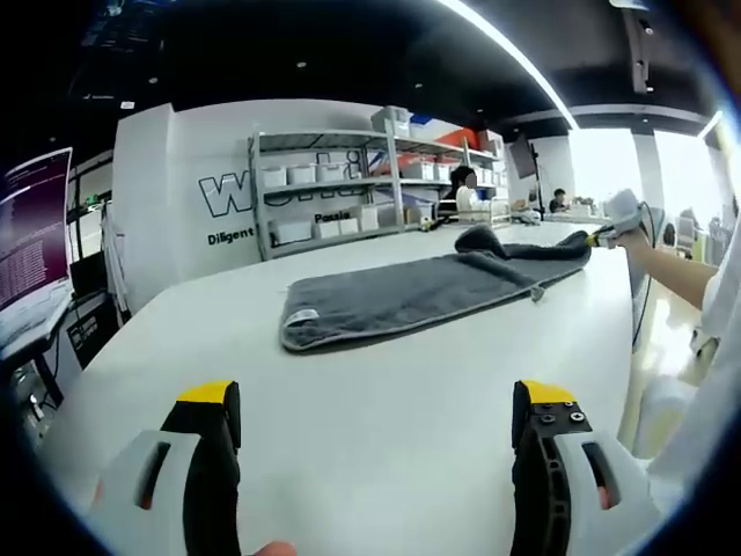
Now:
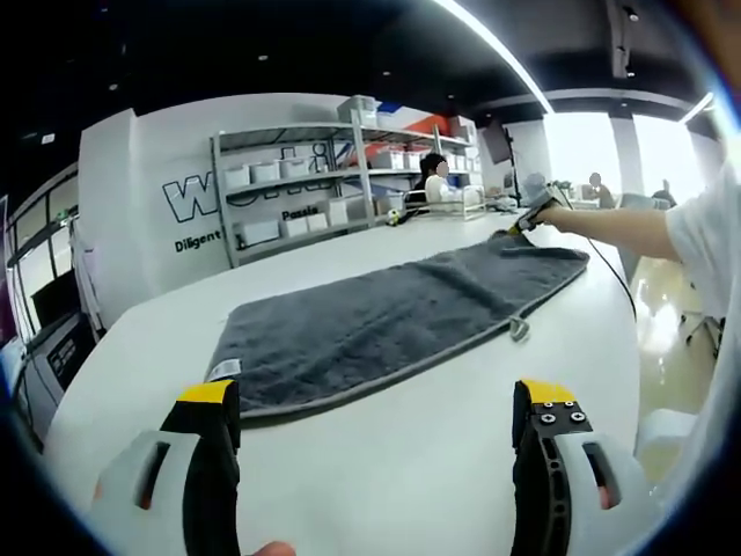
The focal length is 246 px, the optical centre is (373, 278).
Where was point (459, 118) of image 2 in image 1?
[487, 132]
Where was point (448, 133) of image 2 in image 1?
[477, 147]
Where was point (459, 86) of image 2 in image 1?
[487, 100]
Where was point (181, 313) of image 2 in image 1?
[233, 288]
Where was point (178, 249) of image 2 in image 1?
[211, 242]
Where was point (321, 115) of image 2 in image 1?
[356, 123]
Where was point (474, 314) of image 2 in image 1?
[502, 285]
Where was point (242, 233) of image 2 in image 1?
[276, 231]
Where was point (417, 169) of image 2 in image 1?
[446, 181]
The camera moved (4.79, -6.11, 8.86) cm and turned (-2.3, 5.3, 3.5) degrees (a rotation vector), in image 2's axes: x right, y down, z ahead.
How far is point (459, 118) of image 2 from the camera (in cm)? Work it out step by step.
Match in image 1: (487, 132)
Lens distortion: too large to triangulate
Estimated depth: about 426.4 cm
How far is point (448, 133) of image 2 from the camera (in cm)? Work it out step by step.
Match in image 1: (477, 147)
Lens distortion: too large to triangulate
Estimated depth: about 451.2 cm
